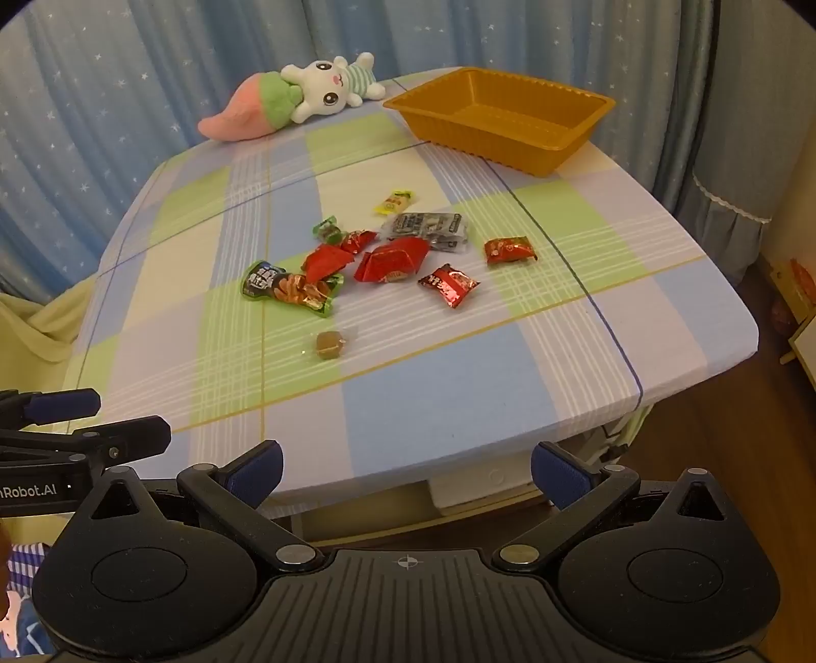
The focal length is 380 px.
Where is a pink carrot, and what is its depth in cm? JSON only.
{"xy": [296, 100], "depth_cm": 58.5}
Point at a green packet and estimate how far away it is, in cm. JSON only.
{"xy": [291, 289], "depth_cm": 33.8}
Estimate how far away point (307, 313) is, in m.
0.347
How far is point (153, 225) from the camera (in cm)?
53.2
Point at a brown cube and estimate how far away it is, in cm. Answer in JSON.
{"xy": [329, 345], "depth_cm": 31.1}
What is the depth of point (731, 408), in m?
0.884
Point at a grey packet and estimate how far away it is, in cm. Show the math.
Location: (426, 228)
Opposite edges: (388, 230), (467, 233)
Apparent size = sqrt((467 - 388)^2 + (233 - 230)^2) = 79 px
True size: about 7.7 cm
Depth = focal length * true size / apparent size = 380 * 7.7 / 79 = 37.0 cm
